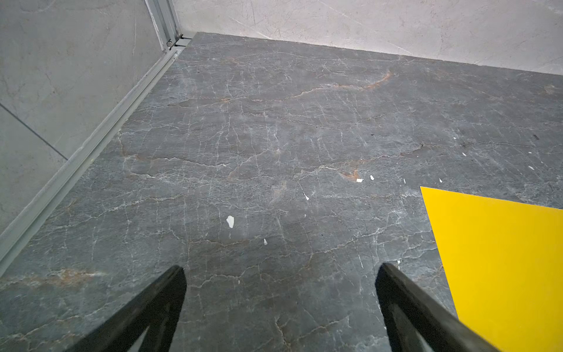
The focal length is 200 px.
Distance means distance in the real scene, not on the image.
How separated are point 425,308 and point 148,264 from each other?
0.557ft

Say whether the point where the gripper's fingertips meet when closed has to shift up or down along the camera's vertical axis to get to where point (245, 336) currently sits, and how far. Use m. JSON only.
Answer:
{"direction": "down", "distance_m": 0.051}

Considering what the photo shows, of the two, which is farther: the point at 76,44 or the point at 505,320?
the point at 76,44

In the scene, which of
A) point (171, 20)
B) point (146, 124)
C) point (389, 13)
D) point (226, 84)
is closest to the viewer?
point (146, 124)

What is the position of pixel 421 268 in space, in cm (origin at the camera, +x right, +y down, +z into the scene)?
(11.1, 7.5, 15.5)

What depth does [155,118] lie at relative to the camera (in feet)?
0.765

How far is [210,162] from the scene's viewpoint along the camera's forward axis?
0.202m

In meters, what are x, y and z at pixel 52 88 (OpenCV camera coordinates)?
(-0.262, -0.083, 0.224)

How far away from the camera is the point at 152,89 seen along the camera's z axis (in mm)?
263

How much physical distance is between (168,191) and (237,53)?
0.247 meters

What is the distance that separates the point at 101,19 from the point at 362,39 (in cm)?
41.8

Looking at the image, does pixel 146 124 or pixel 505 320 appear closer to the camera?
pixel 505 320

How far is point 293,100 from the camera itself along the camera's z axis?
0.871 feet

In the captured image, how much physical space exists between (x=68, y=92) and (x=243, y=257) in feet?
0.950

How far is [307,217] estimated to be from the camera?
0.571ft

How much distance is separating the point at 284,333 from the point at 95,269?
0.142m

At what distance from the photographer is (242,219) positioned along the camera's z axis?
0.557 feet

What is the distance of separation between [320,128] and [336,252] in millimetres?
133

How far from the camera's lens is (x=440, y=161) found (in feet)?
0.717

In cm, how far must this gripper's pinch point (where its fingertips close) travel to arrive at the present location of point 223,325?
6.8

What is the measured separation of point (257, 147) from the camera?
216mm

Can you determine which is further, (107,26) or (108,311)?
(107,26)

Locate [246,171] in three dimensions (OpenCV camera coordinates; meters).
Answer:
(-0.034, 0.003, 0.198)

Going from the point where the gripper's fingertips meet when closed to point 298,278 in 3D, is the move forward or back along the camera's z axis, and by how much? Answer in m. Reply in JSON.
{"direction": "forward", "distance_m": 0.052}

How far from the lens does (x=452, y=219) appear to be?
0.180m

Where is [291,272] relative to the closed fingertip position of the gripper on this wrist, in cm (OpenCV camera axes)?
(0.9, 2.3, 5.4)

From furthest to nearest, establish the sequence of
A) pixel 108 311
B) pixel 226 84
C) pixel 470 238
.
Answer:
pixel 226 84 > pixel 470 238 > pixel 108 311
